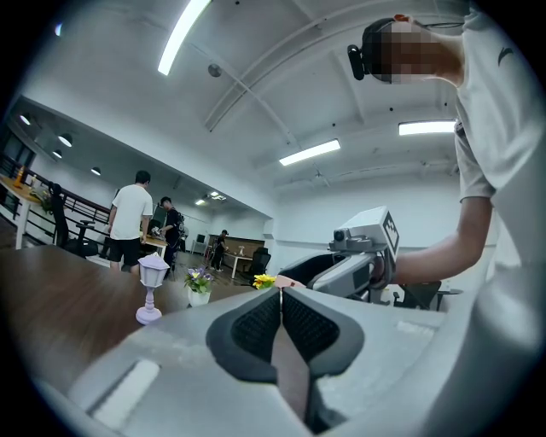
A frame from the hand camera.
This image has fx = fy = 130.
Which has more distance from the camera: the pink case at (290, 281) or the spot at pixel (339, 237)? spot at pixel (339, 237)
Compared with the spot at pixel (272, 195), is the spot at pixel (242, 171) farther from the camera? Write 1 for yes and 0 for no. 0
Please report the distance between the lens and the spot at pixel (386, 154). I need it in feet. 6.6
Find the difference in distance from the camera, the spot at pixel (160, 177) versus the spot at pixel (206, 284). I need it in feet. 12.3
Not the pixel distance, the real one: how far is the spot at pixel (285, 207) from the pink case at (290, 281)? I need it in feet. 13.0
